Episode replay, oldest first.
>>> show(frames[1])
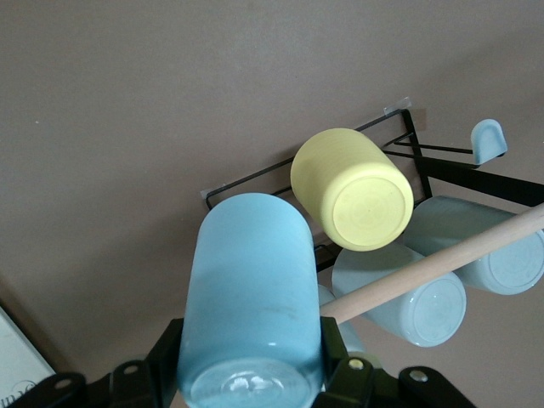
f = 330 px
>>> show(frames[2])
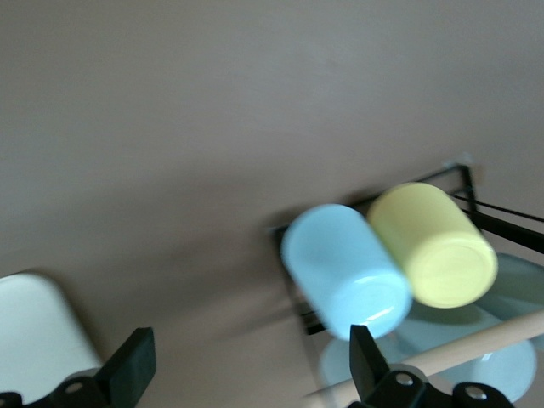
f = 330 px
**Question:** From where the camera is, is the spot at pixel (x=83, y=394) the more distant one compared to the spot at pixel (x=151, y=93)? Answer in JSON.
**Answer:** {"answer": false}

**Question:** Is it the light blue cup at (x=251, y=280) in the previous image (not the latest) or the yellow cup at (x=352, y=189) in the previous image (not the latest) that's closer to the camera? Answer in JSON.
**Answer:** {"answer": "light blue cup"}

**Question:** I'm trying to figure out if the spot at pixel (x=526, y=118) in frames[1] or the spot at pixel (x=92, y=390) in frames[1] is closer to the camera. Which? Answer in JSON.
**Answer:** {"answer": "spot at pixel (x=92, y=390) in frames[1]"}

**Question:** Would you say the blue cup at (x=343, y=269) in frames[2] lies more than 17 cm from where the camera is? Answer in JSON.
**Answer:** {"answer": true}

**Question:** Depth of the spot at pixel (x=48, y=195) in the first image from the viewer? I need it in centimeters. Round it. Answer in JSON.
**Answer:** {"answer_cm": 31}

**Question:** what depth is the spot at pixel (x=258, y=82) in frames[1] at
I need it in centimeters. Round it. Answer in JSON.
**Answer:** {"answer_cm": 32}

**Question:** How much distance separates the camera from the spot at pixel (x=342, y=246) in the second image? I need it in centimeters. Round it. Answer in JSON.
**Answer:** {"answer_cm": 23}

